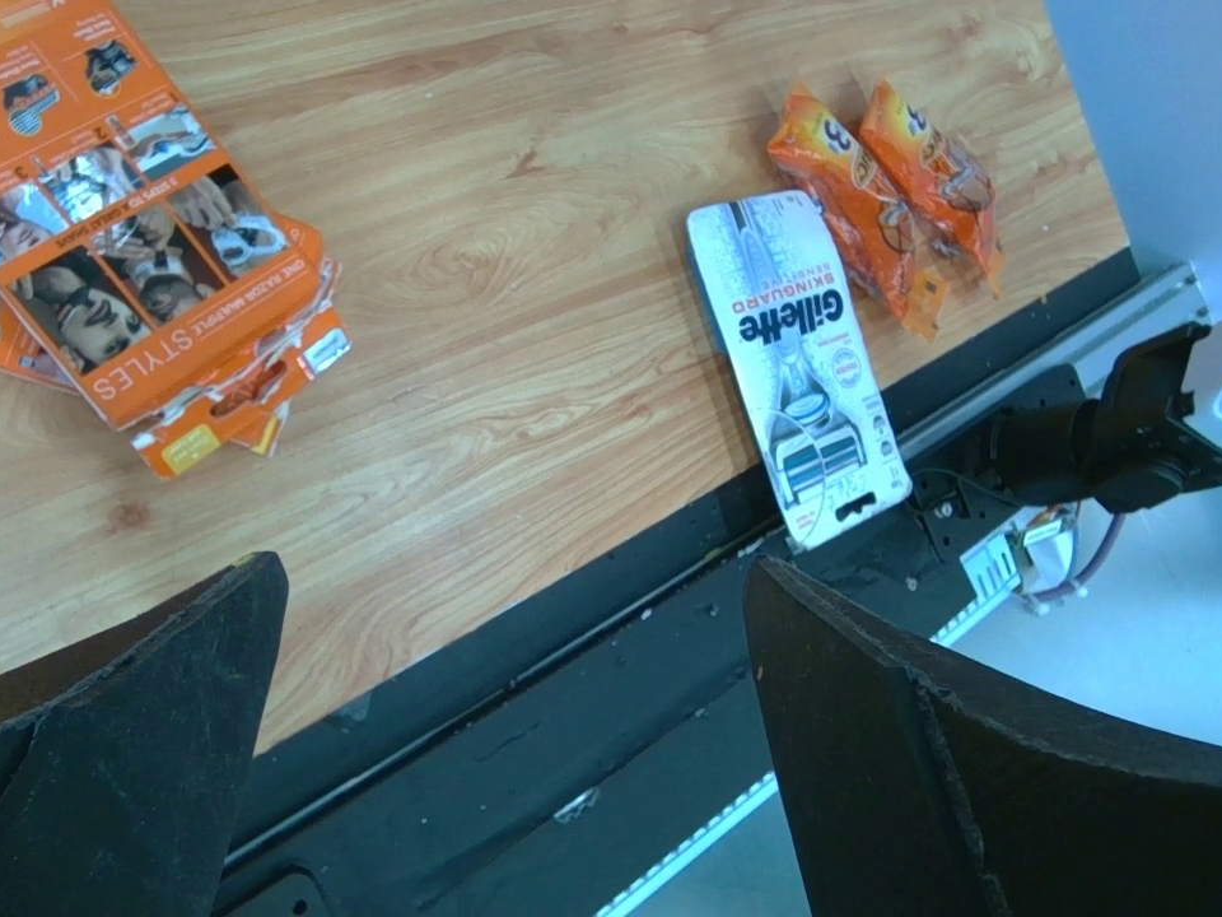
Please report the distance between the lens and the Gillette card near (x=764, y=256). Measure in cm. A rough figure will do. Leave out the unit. 47
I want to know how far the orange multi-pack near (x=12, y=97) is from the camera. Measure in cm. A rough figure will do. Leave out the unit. 29
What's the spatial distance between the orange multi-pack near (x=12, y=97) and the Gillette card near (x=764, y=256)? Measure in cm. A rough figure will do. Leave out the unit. 37
